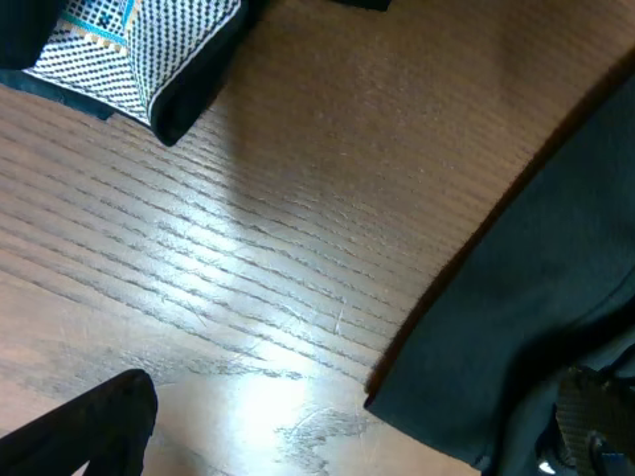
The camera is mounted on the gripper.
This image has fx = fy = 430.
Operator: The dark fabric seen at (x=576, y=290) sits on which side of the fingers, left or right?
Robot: right
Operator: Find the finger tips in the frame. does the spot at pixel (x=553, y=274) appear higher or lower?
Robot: higher
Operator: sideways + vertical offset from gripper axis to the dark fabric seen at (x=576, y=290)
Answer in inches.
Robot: right: 3.7 in and down: 1.1 in
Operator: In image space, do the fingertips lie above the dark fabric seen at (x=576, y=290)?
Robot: no
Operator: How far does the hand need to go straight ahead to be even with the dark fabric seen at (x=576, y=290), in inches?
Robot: 3.3 in
